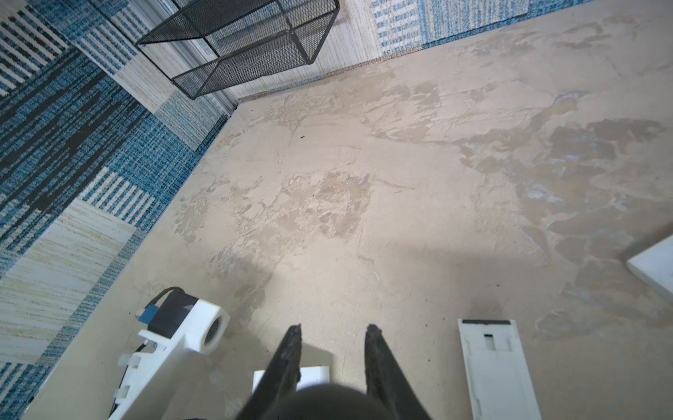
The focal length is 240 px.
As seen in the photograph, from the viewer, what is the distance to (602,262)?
0.479 feet

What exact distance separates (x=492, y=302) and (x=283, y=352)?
0.150 metres

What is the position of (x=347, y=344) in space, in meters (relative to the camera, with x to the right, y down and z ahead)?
(0.012, 0.101, 0.186)

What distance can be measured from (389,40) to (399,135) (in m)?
0.212

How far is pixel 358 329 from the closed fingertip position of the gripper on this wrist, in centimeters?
10.6

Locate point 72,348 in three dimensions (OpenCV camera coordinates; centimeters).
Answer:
(-39.7, 20.3, 36.0)

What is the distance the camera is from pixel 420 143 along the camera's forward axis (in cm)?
26.0

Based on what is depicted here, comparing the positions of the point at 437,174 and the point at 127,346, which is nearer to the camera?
the point at 437,174

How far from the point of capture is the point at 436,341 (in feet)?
0.534

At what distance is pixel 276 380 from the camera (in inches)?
2.59

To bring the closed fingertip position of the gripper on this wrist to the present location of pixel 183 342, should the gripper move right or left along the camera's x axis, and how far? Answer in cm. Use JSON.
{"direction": "left", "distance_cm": 10.9}

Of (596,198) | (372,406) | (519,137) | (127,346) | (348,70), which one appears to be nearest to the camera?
(372,406)

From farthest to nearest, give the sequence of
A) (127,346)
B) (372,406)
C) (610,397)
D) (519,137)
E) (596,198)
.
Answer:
(127,346)
(519,137)
(596,198)
(610,397)
(372,406)

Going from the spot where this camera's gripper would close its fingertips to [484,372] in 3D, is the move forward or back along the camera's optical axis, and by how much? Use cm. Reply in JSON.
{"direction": "forward", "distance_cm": 3.2}

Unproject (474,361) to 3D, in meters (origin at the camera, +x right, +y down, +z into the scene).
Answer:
(0.078, 0.080, 0.131)

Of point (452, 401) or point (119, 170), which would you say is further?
point (119, 170)

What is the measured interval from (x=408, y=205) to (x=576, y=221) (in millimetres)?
116

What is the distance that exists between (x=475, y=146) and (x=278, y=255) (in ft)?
0.753

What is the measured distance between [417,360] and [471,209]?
11.9 cm

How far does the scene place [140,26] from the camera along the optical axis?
0.494 m

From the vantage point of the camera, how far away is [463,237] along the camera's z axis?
0.623 ft

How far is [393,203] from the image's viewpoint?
23.6 centimetres

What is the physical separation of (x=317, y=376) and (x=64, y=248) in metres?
0.596

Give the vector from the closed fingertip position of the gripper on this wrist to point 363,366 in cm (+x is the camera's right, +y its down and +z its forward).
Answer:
(2.3, 5.9, 7.9)

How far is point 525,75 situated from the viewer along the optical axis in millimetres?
245

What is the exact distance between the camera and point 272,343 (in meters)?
0.216

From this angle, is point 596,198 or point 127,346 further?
point 127,346
